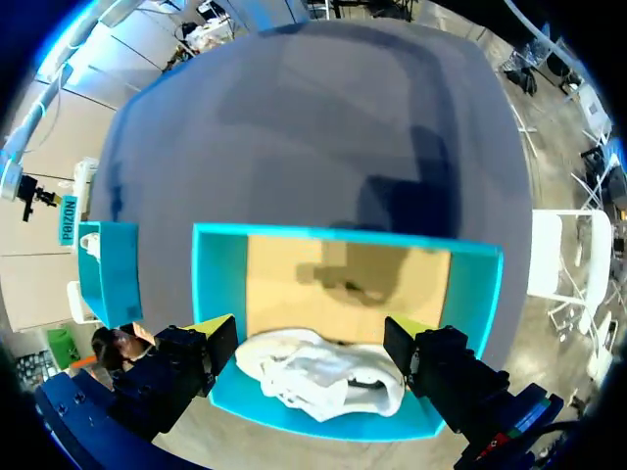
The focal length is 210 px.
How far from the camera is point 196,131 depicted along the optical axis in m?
0.408

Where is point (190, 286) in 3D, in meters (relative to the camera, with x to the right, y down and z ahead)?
(-0.274, 0.105, 0.404)

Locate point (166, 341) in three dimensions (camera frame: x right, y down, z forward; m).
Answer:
(-0.060, 0.042, 0.062)

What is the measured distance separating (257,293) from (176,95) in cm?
66.4

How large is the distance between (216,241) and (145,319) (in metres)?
0.491

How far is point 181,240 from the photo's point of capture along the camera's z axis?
40.9cm

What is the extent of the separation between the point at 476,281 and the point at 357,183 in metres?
0.240

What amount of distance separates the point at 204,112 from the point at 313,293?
1.665 ft

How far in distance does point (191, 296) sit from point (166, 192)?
270 millimetres

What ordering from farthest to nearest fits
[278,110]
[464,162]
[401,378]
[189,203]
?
1. [189,203]
2. [278,110]
3. [464,162]
4. [401,378]

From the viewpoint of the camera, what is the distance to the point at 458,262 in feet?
0.862

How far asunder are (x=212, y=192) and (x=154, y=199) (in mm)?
225

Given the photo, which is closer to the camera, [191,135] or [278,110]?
[278,110]

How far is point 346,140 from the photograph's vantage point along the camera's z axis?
333mm

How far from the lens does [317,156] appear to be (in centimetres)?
34.4

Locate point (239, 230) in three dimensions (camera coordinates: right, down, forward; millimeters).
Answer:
(-79, -10, 217)

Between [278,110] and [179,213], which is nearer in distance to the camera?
[278,110]

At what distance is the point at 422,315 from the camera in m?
0.300

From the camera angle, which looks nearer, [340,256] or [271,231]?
[271,231]

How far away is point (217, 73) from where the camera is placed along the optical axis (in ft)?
1.329

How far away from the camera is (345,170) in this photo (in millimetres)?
334

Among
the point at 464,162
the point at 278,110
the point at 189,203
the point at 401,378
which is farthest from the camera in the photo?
the point at 189,203

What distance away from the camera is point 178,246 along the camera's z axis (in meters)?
0.411
